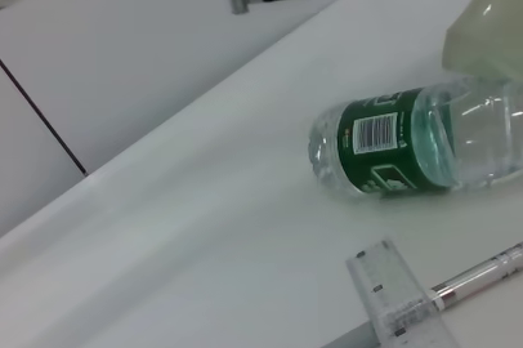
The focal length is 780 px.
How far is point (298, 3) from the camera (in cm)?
92.7
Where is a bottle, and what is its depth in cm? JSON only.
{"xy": [469, 133], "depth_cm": 42.5}
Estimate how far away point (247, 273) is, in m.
0.502
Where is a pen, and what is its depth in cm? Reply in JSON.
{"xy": [521, 258], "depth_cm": 37.1}
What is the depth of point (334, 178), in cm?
49.0
